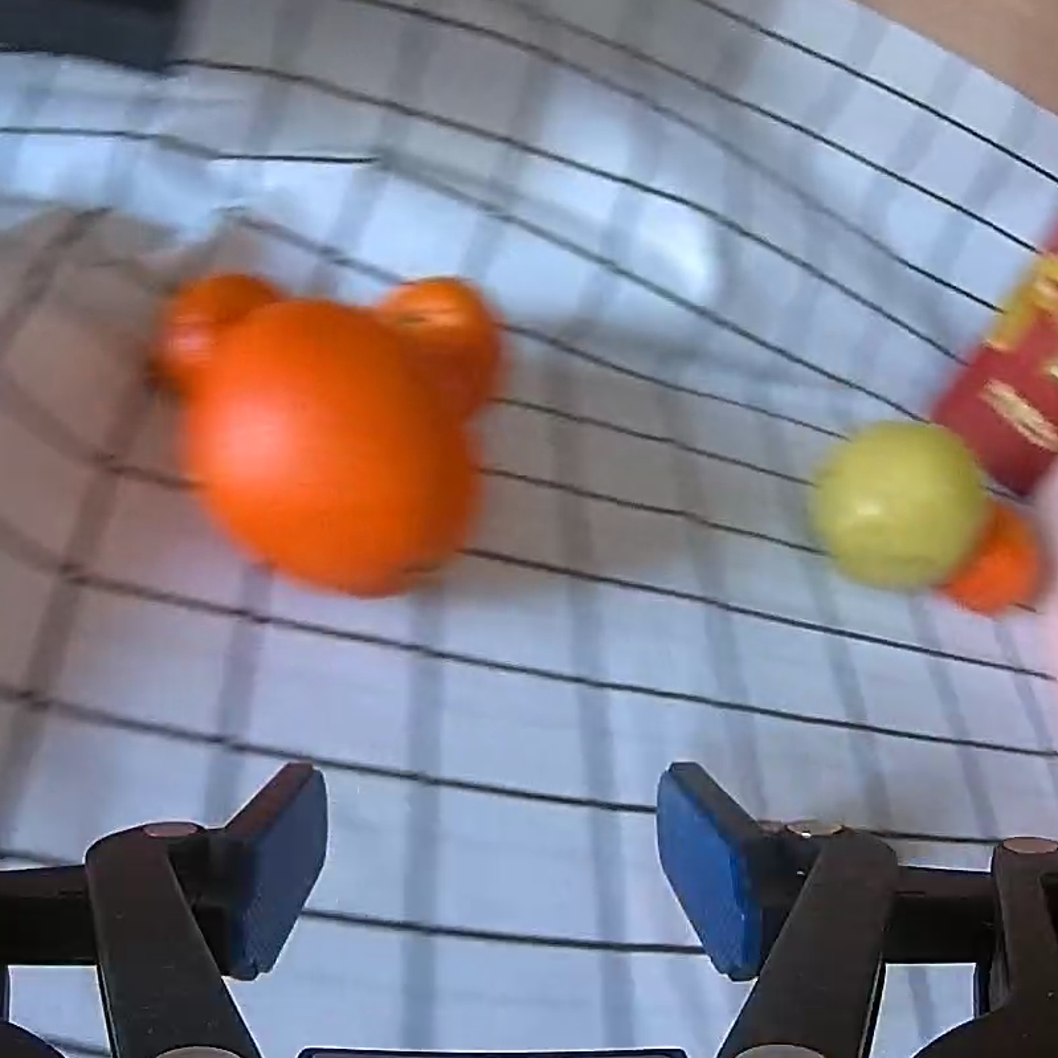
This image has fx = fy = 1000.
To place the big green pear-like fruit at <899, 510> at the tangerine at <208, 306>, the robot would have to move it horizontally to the left in the image.
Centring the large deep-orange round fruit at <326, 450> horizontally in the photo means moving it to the right.
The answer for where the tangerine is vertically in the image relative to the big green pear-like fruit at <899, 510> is up.
